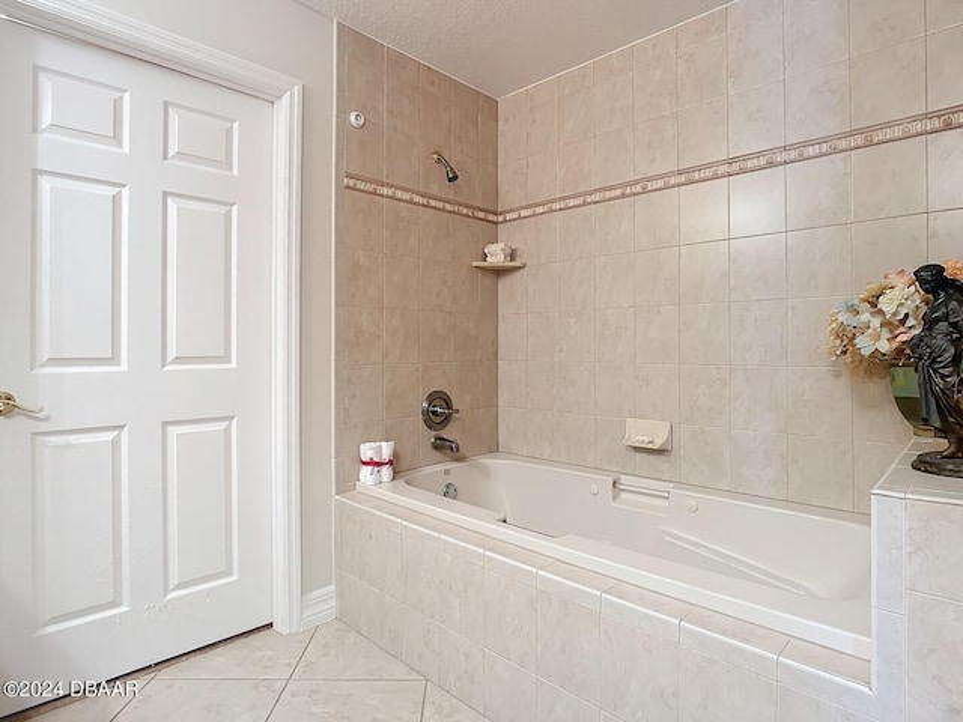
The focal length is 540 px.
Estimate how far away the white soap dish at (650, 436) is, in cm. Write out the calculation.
Edge pixels: (624, 432), (671, 437)
True size: about 20.2 cm
Size in the image = sqrt((671 - 624)^2 + (437 - 432)^2) = 47 px
Depth = focal length * true size / size in the image = 540 * 20.2 / 47 = 232.1 cm
